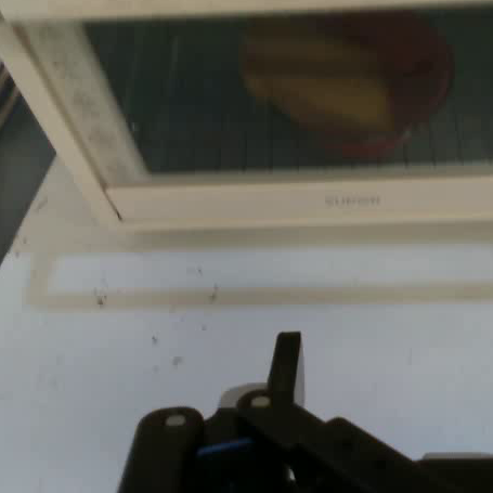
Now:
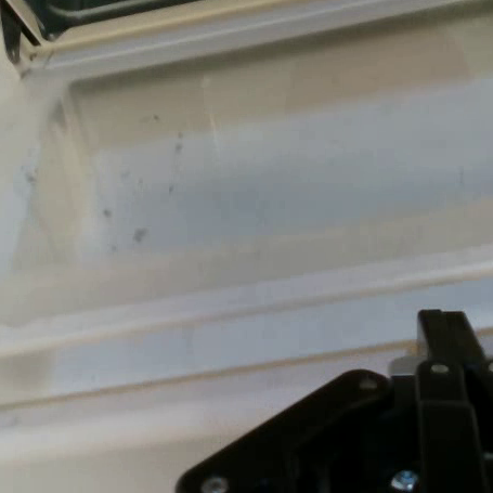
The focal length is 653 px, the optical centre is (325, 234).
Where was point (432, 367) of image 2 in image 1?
on the gripper
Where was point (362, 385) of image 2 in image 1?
on the gripper
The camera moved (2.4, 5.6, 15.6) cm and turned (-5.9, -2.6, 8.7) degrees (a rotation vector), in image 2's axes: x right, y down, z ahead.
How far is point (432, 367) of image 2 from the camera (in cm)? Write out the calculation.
In image 1: it moves with the camera, so can't triangulate
Depth ≈ 13.6 cm
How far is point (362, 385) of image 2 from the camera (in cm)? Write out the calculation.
In image 1: it moves with the camera, so can't triangulate
Depth ≈ 13.0 cm
